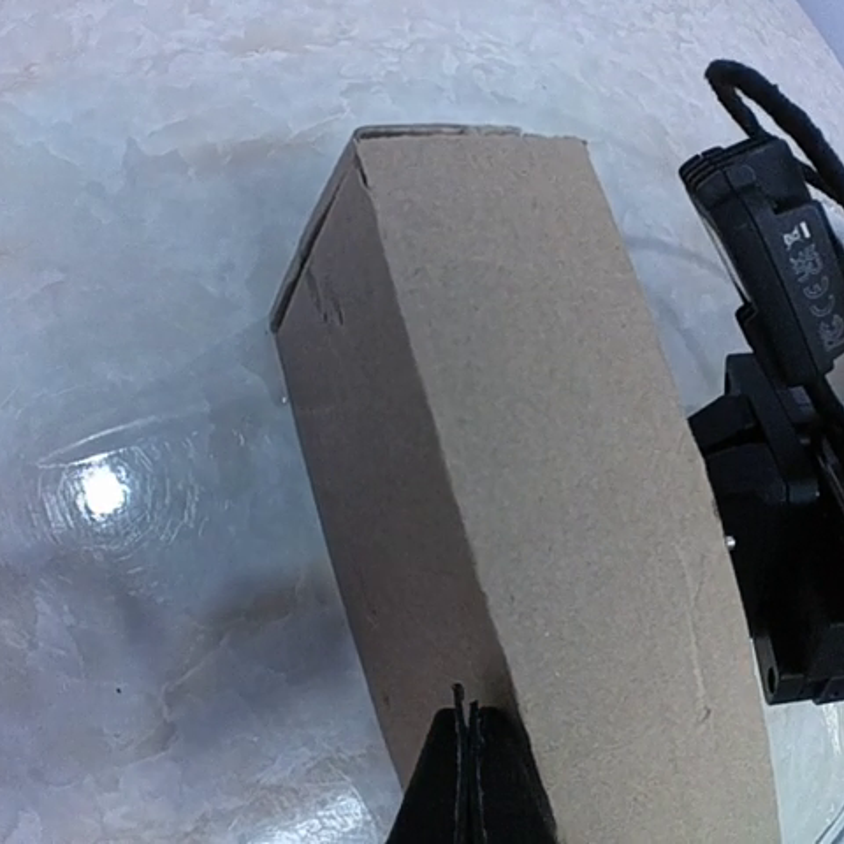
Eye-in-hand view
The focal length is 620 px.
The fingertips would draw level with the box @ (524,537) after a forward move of 1.4 centimeters.
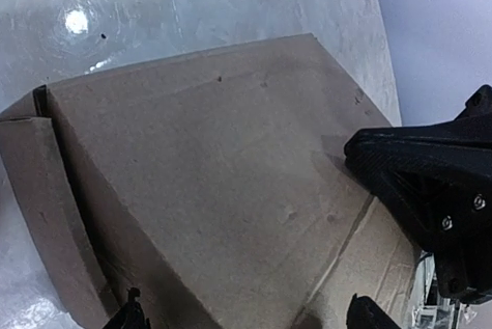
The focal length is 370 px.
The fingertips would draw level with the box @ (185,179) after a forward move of 2.1 centimeters.
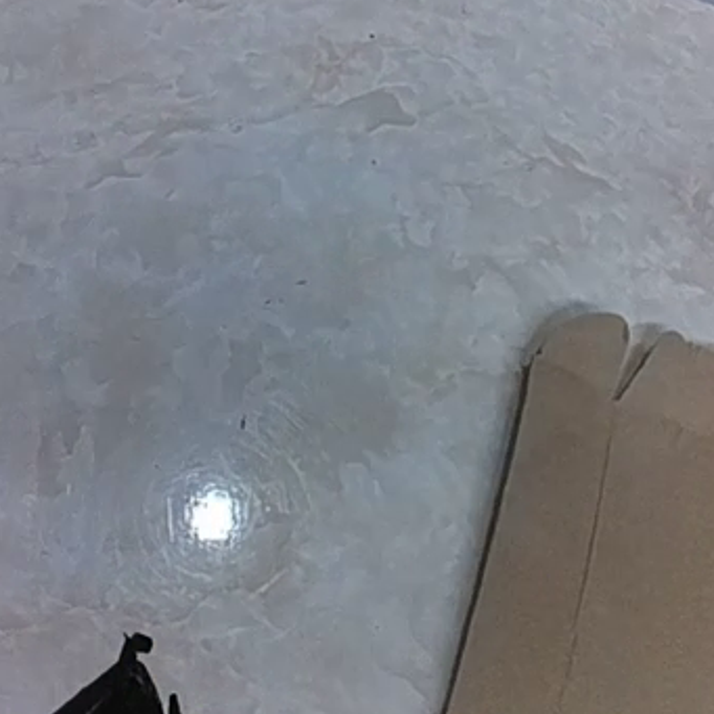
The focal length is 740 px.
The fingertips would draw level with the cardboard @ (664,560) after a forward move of 19.8 centimeters.
